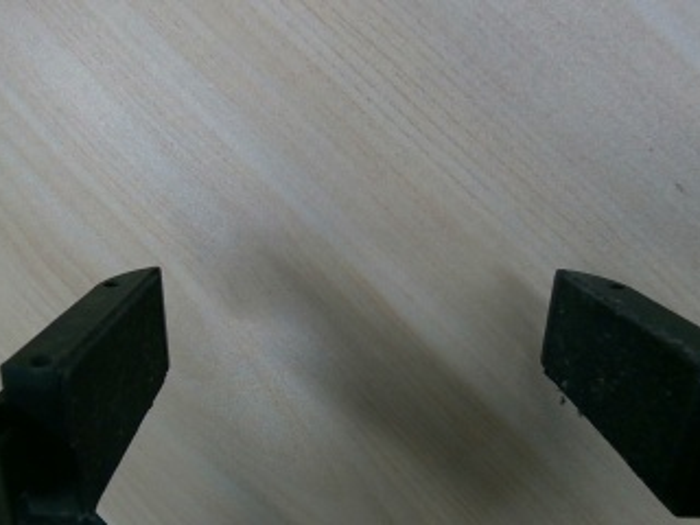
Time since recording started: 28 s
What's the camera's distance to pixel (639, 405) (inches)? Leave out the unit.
2.9
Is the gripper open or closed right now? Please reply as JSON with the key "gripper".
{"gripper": "open"}
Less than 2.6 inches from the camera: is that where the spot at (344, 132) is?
nope
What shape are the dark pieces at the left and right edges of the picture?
They are blocky and angular, with tips that narrow towards the top.
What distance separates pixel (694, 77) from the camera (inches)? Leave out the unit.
4.2
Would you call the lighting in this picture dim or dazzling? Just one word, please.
Dim
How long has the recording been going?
The recording has been going for 28 seconds.
